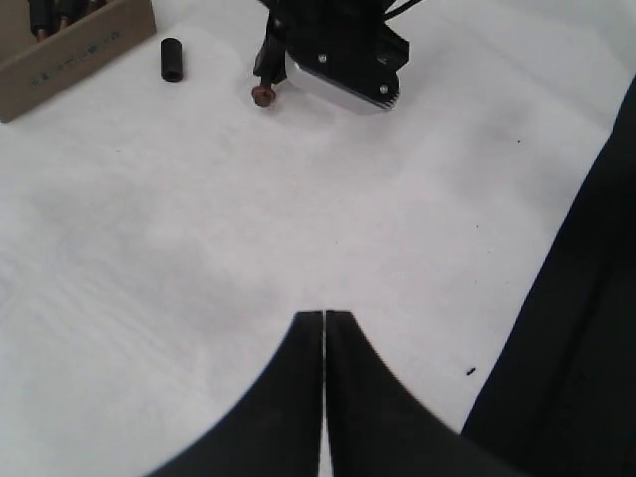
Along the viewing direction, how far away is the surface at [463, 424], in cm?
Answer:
36.7 cm
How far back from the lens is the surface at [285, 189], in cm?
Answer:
41.0 cm
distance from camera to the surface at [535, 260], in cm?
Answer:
42.0 cm
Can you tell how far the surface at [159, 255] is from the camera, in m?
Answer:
0.376 m
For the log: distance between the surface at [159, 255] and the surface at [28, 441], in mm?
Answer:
143 mm
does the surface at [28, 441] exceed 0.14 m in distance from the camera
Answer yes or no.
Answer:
yes
